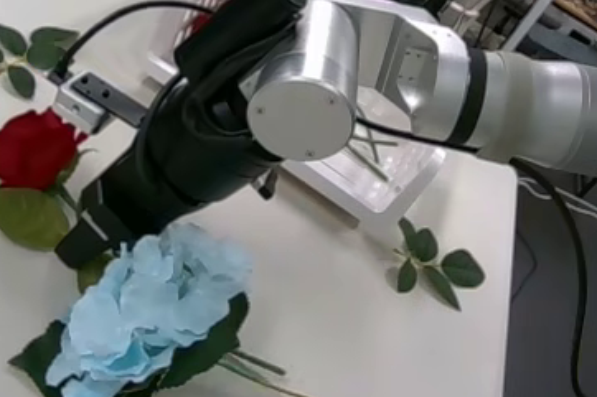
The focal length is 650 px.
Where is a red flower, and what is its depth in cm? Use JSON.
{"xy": [30, 152], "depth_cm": 51.5}
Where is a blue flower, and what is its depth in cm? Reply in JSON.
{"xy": [139, 312], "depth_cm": 40.7}
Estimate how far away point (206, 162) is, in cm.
43.3
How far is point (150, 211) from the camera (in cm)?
46.8
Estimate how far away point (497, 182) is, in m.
0.989
